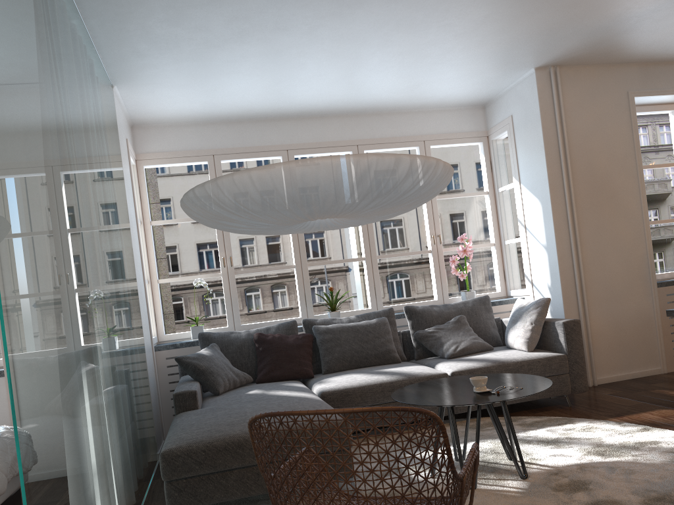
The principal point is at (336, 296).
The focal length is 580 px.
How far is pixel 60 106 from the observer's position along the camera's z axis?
2476 mm

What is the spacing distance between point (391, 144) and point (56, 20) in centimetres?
360

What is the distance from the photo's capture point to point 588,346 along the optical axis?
16.6ft

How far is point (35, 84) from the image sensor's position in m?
2.11

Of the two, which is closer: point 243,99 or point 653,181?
point 243,99

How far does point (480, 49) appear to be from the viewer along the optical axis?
446 cm

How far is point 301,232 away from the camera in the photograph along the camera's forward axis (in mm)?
3426

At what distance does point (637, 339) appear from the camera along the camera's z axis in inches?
203

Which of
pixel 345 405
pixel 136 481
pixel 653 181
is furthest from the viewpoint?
pixel 653 181

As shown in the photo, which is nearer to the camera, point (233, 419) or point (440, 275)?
point (233, 419)

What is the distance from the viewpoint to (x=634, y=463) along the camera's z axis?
299 centimetres

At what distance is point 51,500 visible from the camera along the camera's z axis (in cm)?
170

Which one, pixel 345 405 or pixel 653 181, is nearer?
pixel 345 405

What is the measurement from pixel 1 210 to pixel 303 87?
359 centimetres

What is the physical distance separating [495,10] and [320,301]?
5551 cm

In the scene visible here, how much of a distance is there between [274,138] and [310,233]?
54.3m

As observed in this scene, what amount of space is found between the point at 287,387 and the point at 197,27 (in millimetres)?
2433

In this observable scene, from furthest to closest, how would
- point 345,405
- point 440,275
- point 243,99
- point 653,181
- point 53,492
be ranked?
point 653,181, point 440,275, point 243,99, point 345,405, point 53,492

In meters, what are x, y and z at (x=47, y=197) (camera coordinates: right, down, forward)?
(-1.03, -0.35, 2.07)

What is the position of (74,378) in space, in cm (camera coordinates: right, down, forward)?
(-97, 30, 214)

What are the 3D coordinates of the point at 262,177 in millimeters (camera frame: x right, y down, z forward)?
(-318, -511, 2498)

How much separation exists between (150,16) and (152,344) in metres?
2.48

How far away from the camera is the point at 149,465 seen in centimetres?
380
